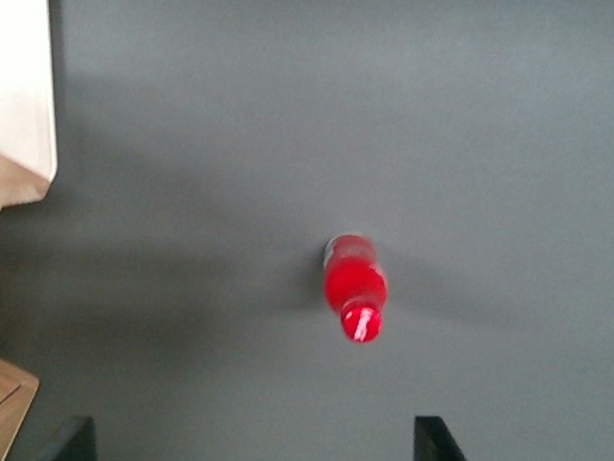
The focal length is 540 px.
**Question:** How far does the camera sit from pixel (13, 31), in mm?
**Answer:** 518mm

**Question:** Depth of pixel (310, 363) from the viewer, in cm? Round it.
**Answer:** 59cm

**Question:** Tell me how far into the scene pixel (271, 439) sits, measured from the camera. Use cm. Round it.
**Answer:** 61cm

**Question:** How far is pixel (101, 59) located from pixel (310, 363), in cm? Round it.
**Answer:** 38cm

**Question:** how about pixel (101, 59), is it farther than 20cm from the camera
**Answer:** yes

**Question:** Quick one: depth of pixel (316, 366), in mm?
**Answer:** 588mm

